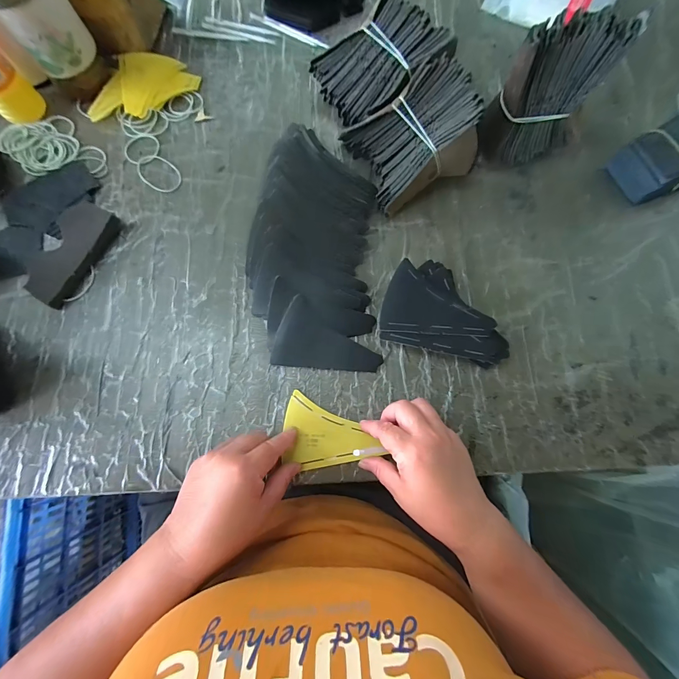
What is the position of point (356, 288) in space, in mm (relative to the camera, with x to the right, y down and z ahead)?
(21, -61, 384)

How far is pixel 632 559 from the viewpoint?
1.799 ft

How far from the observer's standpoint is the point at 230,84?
45.3 cm

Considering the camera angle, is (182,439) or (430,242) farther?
(430,242)

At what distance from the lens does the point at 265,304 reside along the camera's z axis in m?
0.38

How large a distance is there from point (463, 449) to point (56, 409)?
1.414ft

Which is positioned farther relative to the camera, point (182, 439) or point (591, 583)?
point (591, 583)

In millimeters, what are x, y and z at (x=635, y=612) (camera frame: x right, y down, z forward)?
(491, 453, 530)

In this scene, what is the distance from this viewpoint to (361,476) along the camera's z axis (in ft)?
1.12

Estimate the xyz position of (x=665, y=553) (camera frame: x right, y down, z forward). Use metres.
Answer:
(0.515, 0.338, 0.506)

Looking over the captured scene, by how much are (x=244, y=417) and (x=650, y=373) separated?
1.536ft

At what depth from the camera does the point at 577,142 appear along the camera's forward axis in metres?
0.43

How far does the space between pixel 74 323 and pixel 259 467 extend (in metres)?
0.29

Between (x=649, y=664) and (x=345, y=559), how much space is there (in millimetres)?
602

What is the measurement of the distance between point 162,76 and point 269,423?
0.49m

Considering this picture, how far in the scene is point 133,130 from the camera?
42.6 centimetres

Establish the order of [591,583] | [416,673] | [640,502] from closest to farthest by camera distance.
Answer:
[416,673]
[640,502]
[591,583]

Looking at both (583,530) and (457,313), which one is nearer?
(457,313)

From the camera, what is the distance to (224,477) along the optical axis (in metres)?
0.27

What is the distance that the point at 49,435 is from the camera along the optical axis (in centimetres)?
34.4

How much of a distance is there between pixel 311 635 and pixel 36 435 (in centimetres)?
34.9

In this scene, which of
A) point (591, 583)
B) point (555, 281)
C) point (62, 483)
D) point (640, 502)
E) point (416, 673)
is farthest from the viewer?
point (591, 583)

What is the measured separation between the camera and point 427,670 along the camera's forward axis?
187 millimetres
